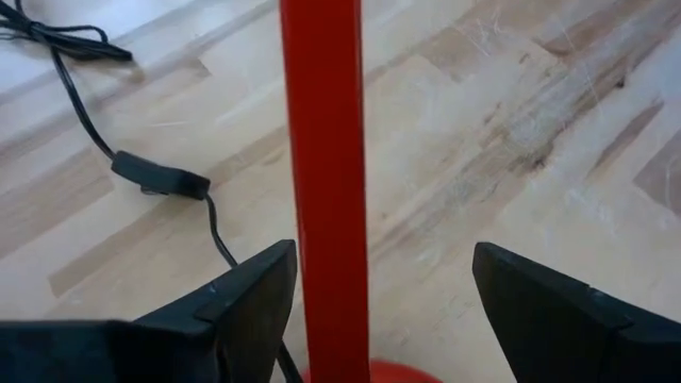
Depth estimate for point 266,62, please. (in mm)
=> 292
Need depth of point 116,57 from the camera. (in mm)
=> 286
How far away from the viewer does point 270,122 sit? (in mm)
=> 258
depth from camera for point 665,64
(in mm)
=> 291
Next, the distance between point 223,207 and point 139,71. (in mm)
=> 158
